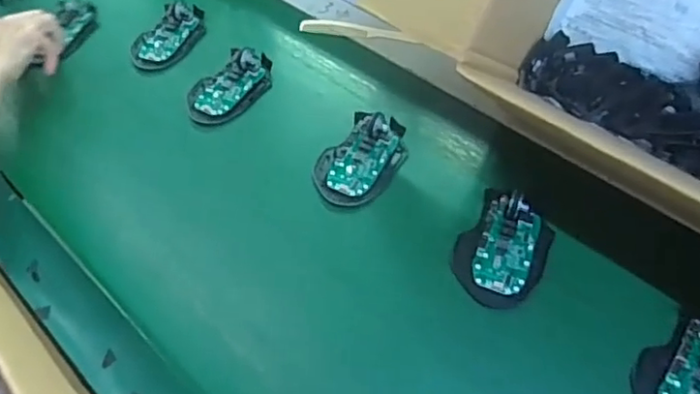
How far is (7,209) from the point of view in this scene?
1.910ft

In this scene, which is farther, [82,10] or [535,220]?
[82,10]

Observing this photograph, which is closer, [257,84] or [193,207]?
[193,207]

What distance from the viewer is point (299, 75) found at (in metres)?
0.68

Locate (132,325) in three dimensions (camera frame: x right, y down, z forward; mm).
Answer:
(-190, 111, 520)

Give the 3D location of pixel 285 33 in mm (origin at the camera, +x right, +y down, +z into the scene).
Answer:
(-83, -207, 735)

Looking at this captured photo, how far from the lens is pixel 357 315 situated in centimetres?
52.3

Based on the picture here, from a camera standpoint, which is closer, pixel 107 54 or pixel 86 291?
pixel 86 291

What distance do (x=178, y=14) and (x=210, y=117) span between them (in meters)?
0.18

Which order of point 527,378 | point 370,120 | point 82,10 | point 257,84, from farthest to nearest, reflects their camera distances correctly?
1. point 82,10
2. point 257,84
3. point 370,120
4. point 527,378

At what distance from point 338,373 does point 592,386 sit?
0.643 feet

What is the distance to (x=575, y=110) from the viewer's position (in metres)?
0.58

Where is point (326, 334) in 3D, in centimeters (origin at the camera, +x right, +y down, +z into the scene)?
(-2.1, 11.5, 51.5)

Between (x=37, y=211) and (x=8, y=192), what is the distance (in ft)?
0.14

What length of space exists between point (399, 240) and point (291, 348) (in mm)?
138

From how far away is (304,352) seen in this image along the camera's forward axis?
1.661 feet

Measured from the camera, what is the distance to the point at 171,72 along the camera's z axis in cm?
70.4

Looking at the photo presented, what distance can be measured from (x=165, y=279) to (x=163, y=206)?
0.08 meters

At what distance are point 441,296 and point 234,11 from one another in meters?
0.47

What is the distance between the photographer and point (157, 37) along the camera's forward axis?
0.73 meters

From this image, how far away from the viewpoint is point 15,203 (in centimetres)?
59.0

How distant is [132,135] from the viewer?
25.55 inches

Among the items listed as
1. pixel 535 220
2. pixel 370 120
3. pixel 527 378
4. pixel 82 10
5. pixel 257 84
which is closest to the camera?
pixel 527 378
